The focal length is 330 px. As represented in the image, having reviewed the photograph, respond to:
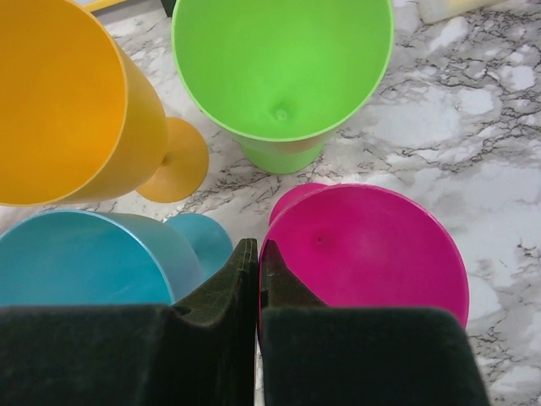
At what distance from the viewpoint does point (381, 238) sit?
15.7 centimetres

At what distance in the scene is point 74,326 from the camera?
32mm

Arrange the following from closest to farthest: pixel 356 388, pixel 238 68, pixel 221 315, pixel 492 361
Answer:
pixel 356 388
pixel 221 315
pixel 238 68
pixel 492 361

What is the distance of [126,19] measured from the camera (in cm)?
29.2

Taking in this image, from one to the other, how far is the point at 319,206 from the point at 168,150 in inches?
7.12

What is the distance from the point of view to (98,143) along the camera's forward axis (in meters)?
0.20

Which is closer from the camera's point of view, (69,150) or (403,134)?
(69,150)

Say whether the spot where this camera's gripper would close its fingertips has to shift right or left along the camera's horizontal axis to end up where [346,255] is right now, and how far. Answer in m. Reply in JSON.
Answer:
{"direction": "right", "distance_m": 0.043}

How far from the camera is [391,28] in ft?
0.40

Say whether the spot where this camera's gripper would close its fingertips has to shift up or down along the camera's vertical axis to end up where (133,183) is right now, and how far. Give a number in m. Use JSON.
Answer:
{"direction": "up", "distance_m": 0.030}

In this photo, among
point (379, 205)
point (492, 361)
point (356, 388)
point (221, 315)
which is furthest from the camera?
point (492, 361)

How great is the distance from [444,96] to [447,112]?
0.047 ft

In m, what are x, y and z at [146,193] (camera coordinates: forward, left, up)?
(0.289, 0.111, 0.011)

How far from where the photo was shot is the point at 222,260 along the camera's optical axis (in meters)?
0.29

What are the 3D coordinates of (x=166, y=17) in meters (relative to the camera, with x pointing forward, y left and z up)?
(0.291, 0.094, 0.167)

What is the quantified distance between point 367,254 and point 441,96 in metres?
0.20

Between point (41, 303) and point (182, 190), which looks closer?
point (41, 303)

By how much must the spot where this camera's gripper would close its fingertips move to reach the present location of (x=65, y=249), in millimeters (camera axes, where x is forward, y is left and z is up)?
(9, 94, -2)

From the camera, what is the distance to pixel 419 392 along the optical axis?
2.8cm

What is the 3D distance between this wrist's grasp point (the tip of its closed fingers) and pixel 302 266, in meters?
0.03

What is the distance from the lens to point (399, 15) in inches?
11.32

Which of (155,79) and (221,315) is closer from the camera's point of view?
(221,315)

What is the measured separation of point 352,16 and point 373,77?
0.04 m

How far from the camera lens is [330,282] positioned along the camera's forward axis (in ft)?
0.55

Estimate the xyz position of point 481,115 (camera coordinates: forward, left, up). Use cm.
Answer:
(28.6, -18.2, 7.8)

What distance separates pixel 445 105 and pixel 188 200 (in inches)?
9.41

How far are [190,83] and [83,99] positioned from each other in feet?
0.31
